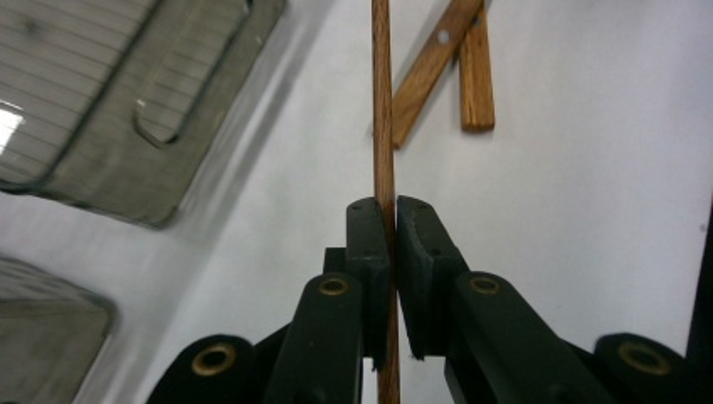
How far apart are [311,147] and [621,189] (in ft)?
0.513

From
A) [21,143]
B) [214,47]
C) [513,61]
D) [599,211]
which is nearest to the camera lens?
[21,143]

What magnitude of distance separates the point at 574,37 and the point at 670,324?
15.3 centimetres

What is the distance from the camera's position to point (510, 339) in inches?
2.20

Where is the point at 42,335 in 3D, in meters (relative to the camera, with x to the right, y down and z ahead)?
(-0.114, 0.048, 0.132)

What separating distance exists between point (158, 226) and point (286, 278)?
0.067 meters

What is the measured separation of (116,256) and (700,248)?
0.919 feet

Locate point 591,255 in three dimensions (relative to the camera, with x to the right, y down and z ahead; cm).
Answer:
(11.2, 2.5, 17.3)

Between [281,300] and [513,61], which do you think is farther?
[513,61]

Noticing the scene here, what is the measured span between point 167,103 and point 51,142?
0.044 metres

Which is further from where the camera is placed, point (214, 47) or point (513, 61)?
point (513, 61)

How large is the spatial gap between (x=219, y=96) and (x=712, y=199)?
0.246m

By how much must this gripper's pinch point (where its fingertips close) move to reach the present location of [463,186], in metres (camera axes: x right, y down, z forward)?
(0.044, -0.016, 0.069)

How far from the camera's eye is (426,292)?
0.075 meters

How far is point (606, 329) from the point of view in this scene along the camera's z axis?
16.5 cm

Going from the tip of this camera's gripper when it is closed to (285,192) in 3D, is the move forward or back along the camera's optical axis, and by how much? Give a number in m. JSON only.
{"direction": "forward", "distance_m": 0.070}

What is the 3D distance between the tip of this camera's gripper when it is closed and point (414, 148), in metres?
0.084

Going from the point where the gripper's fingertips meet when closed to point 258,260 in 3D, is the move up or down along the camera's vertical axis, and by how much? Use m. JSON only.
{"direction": "down", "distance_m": 0.020}

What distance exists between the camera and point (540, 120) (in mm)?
190

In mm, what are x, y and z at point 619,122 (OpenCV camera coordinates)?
(137, -42, 189)

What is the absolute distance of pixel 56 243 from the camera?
17.9 centimetres

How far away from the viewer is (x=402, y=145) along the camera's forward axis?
0.617 feet

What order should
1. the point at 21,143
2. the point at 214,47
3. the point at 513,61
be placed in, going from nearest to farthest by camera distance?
the point at 21,143 < the point at 214,47 < the point at 513,61

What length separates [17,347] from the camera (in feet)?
0.403

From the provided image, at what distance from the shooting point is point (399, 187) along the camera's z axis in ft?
0.599

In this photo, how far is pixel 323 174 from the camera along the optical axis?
18.5 cm

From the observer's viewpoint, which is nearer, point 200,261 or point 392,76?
point 200,261
